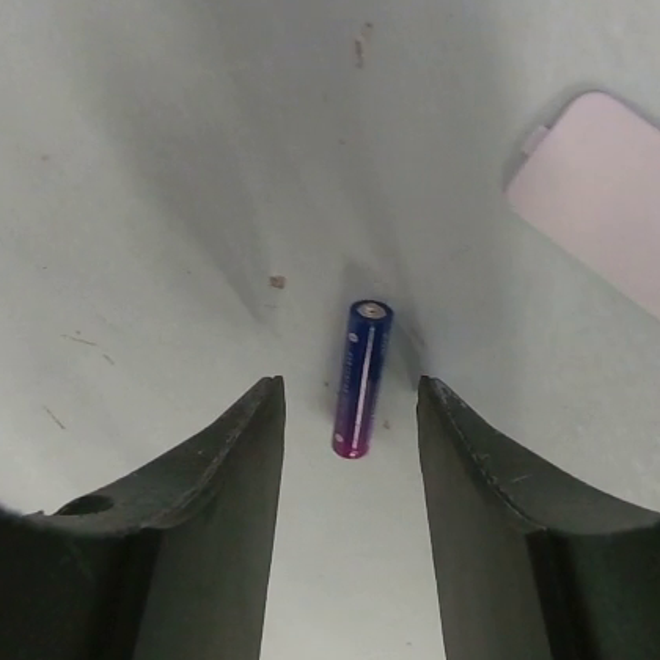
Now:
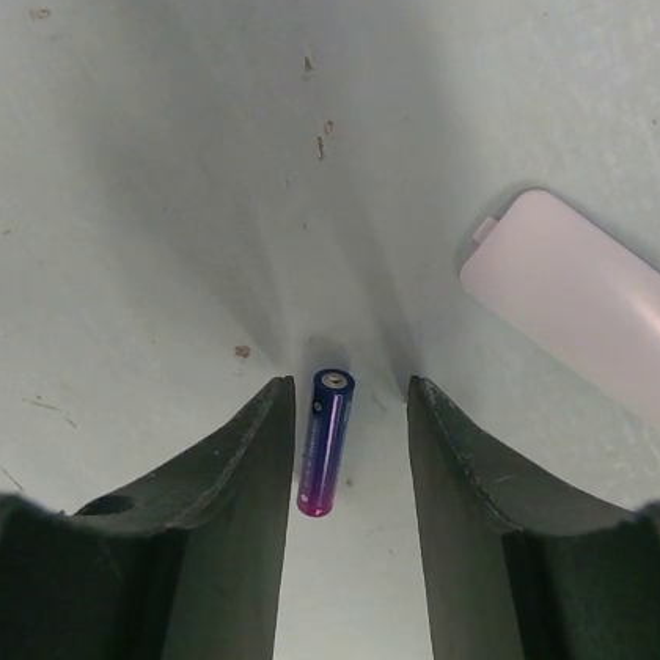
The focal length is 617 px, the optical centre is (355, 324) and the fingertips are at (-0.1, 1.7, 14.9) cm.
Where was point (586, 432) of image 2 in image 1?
[644, 372]
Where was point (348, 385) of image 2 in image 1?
[385, 316]
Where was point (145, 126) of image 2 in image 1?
[175, 38]
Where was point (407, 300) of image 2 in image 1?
[451, 221]
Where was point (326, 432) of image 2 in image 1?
[361, 367]
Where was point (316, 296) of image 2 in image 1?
[354, 218]
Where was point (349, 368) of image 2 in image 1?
[387, 298]
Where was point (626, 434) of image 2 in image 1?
out of view
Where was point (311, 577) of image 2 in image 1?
[346, 524]
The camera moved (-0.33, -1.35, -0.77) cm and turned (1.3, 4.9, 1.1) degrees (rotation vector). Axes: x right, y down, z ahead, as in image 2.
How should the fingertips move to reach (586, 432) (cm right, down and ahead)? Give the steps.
Match in image 1: (644, 372)
Lens distortion: small
Corrected for the turn = (644, 372) rotated by (-1.3, -4.9, -1.1) degrees = (583, 379)
Disparity in y = 379 − 432 = -53 px
Pixels from centre = 379 − 324 = 55 px
Depth = (focal length × move down − pixels from centre × move ahead) / disparity = (617 × (-1.35) − 55 × (-0.77)) / (-53) = (-832.95 − (-42.35)) / (-53) = -790.6 / (-53) = 14.9 cm
Right of the camera = (x − centre x) × depth / focal length = (586 − 355) × 14.9 / 617 = 5.6 cm
Down from the camera = (y − centre y) × depth / focal length = (432 − 324) × 14.9 / 617 = 2.6 cm
From the fingertips = (right, down, depth) − fingertips = (5.6, 2.6, 14.9) − (-0.1, 1.7, 14.9) = (5.7, 0.9, 0.0) cm
If I closed now, would that point be between the fingertips? no
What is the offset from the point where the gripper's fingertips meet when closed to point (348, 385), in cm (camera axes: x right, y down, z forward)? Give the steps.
Match in image 1: (385, 316)
Lens distortion: small
Corrected for the turn = (385, 316) rotated by (-1.3, -4.9, -1.1) degrees = (332, 330)
Disparity in y = 330 − 385 = -55 px
Pixels from centre = 330 − 324 = 6 px
Depth = (focal length × move down − pixels from centre × move ahead) / disparity = (617 × (-1.35) − 6 × (-0.77)) / (-55) = (-832.95 − (-4.62)) / (-55) = -828.33 / (-55) = 15.1 cm
Right of the camera = (x − centre x) × depth / focal length = (348 − 355) × 15.1 / 617 = -0.2 cm
Down from the camera = (y − centre y) × depth / focal length = (385 − 324) × 15.1 / 617 = 1.5 cm
From the fingertips = (right, down, depth) − fingertips = (-0.2, 1.5, 15.1) − (-0.1, 1.7, 14.9) = (-0.1, -0.2, 0.2) cm
If I closed now, would that point be between the fingertips? yes
